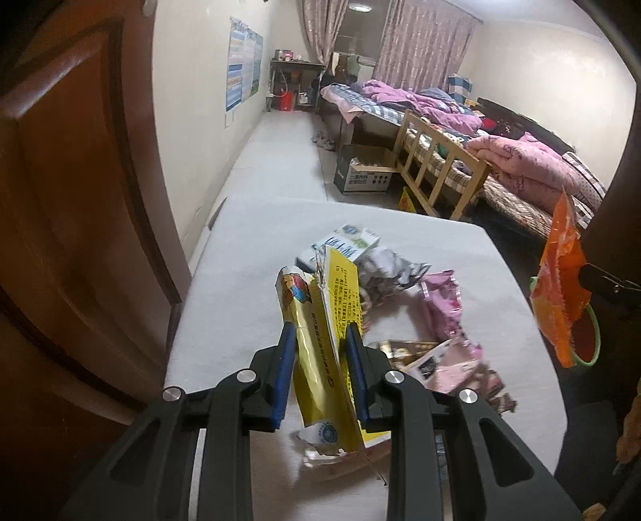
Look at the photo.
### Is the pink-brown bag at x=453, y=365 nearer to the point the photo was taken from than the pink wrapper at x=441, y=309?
yes

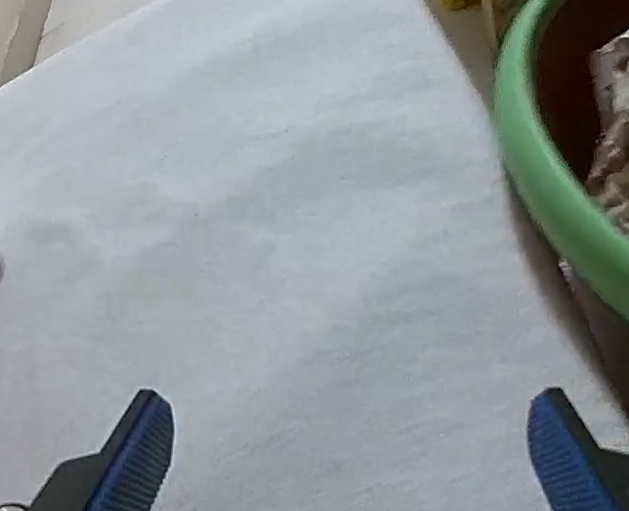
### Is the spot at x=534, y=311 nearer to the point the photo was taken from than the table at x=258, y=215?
yes

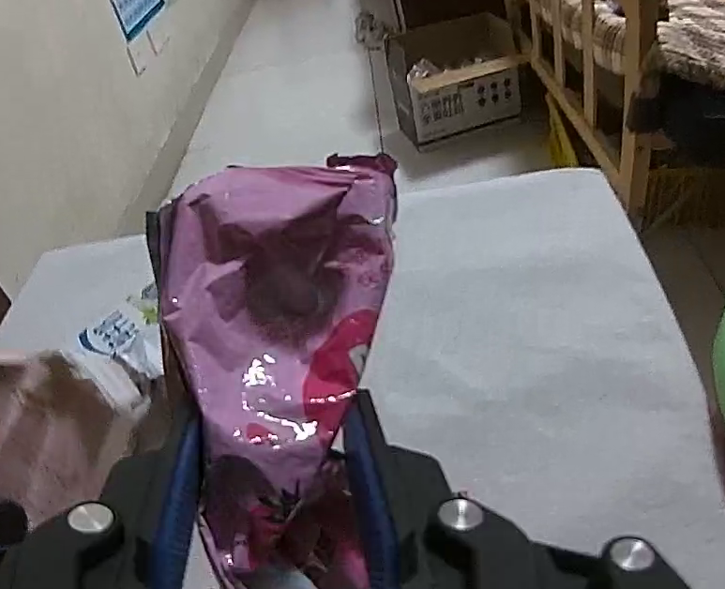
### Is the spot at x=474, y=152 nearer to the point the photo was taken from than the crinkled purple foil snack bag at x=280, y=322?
no

